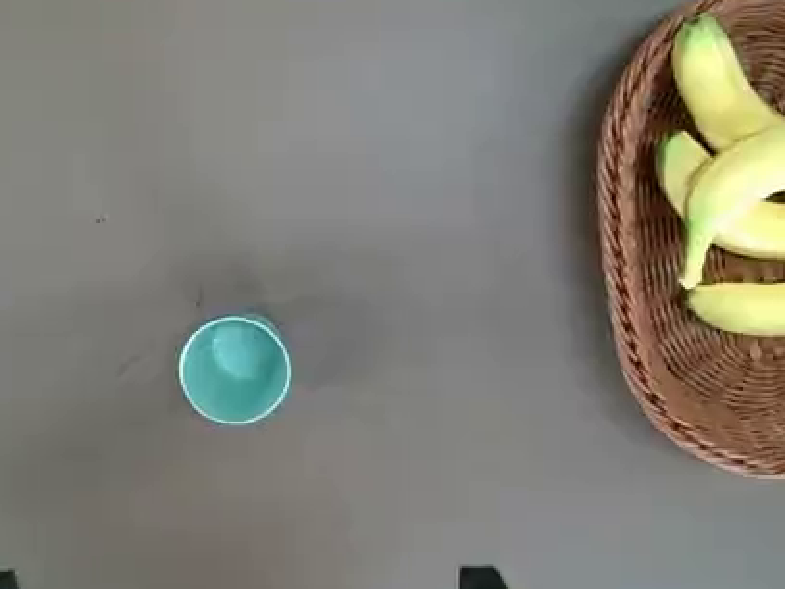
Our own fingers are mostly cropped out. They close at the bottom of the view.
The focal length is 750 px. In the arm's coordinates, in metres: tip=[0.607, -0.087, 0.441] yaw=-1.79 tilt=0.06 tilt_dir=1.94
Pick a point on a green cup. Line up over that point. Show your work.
Green cup: at (231, 370)
Spot straight below the gripper: (307, 298)
Gap right in the image ≈ -0.060 m
Gap up in the image ≈ -0.056 m
Image right, in the arm's axes = (cos(yaw), sin(yaw)) = (cos(-1.79), sin(-1.79)) = (-0.217, -0.976)
Image up, in the arm's axes = (-sin(yaw), cos(yaw)) = (0.976, -0.217)
Move = gap right * image right + gap up * image up = -0.060 * (-0.217, -0.976) + (-0.056) * (0.976, -0.217) = (-0.042, 0.071) m
Target = tip + move = (0.607, -0.087) + (-0.042, 0.071) = (0.565, -0.016) m
Distance to move = sqrt((-0.042)^2 + 0.071^2) = 0.082 m
Lined up to begin with (within 0.02 m)? 0.082 >= 0.02, so no
